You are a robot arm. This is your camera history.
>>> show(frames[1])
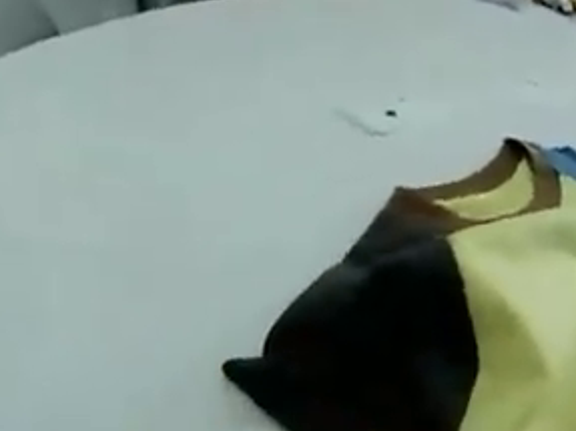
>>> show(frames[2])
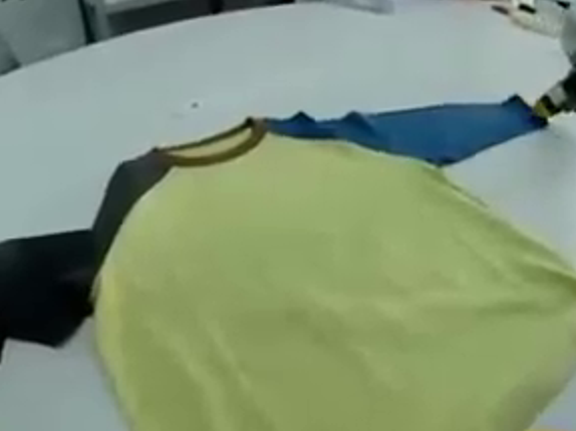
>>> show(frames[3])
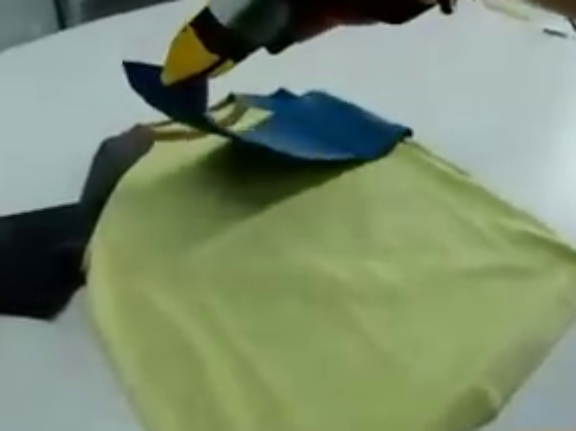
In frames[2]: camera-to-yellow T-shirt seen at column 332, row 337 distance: 27.2 cm
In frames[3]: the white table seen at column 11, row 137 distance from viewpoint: 46.4 cm
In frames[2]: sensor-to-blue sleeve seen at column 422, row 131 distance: 50.2 cm
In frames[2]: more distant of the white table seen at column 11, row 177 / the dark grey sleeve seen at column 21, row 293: The white table
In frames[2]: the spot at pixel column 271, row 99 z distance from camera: 58.4 cm
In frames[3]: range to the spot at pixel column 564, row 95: 64.1 cm
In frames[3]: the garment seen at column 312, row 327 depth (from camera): 26.2 cm
